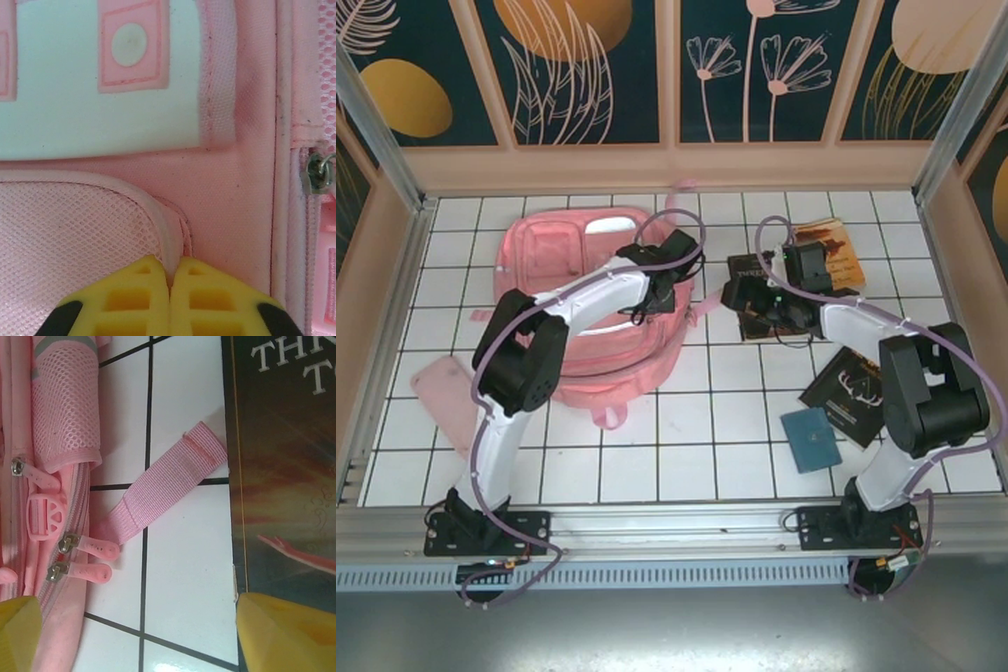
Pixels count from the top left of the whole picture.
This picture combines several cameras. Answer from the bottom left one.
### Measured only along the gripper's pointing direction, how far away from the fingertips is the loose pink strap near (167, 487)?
~10 cm

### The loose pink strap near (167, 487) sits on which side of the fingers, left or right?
right

